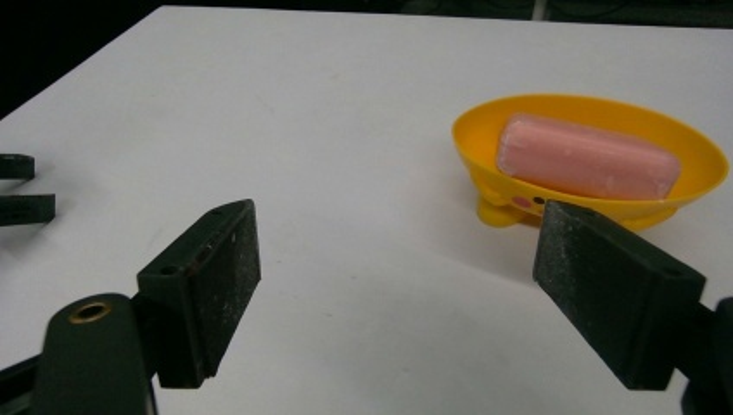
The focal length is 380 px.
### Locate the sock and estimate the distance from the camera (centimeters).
Not in view

### At which pixel can you see a waxy matt pink soap bar, and how far away, in centimeters?
column 586, row 158, 17.0 cm

### What is the distance between the camera and point column 415, row 78? Use centimeters. Just the number.
34.4

